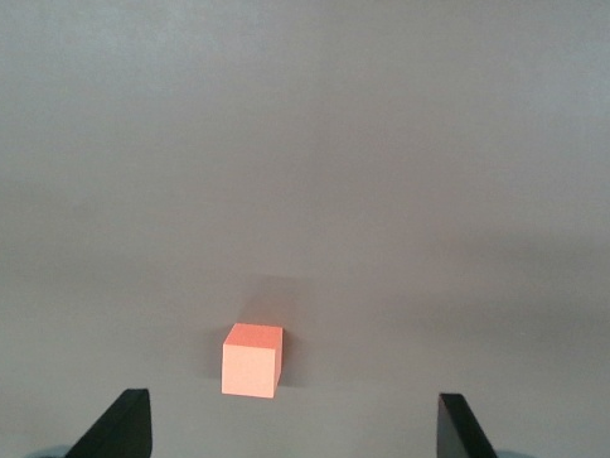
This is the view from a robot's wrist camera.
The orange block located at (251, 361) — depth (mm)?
About 559 mm.
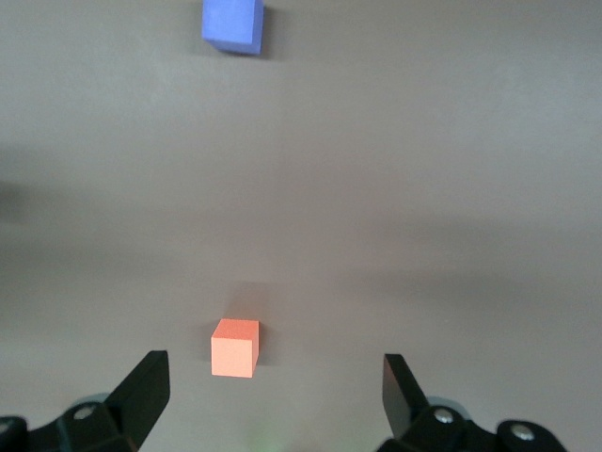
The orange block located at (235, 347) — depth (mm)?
About 527 mm.
